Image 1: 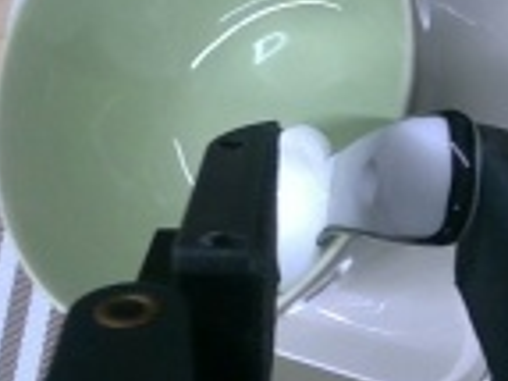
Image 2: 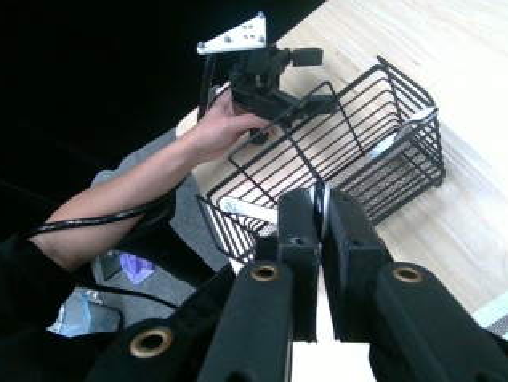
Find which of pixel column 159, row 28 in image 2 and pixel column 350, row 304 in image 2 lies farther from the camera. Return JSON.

{"value": "pixel column 159, row 28 in image 2"}

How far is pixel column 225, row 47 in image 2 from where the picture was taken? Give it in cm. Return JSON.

{"value_cm": 36.4}

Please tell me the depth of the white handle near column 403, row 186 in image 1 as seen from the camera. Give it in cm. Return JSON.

{"value_cm": 10.9}

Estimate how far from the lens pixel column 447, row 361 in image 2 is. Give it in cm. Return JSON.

{"value_cm": 4.5}

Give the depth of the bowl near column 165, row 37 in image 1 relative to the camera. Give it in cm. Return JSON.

{"value_cm": 22.9}

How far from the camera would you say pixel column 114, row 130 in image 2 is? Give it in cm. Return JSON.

{"value_cm": 139.6}

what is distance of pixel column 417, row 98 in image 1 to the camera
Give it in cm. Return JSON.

{"value_cm": 15.0}

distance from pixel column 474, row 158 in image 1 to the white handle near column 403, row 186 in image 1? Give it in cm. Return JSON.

{"value_cm": 1.2}

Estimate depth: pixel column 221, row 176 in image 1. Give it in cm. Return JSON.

{"value_cm": 9.3}

